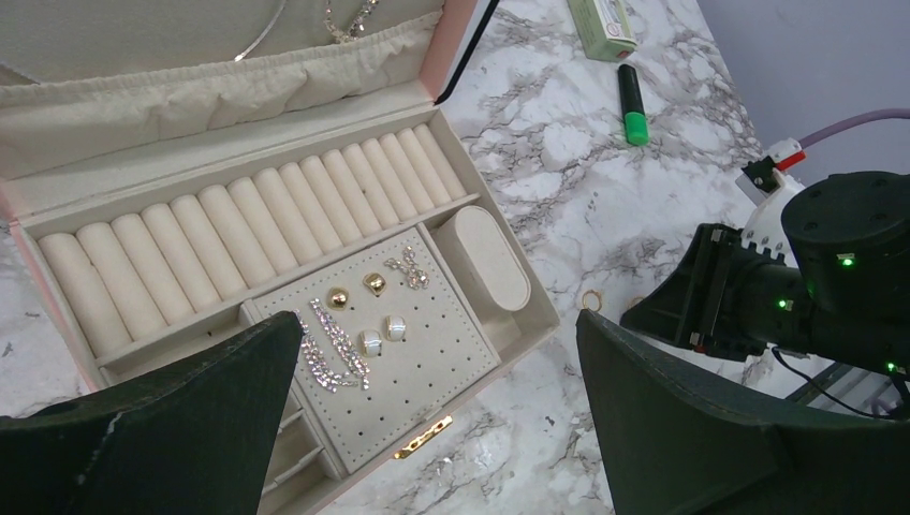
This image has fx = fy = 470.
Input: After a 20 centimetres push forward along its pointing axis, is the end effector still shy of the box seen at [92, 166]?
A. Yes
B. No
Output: B. No
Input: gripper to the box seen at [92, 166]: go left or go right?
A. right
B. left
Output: B. left
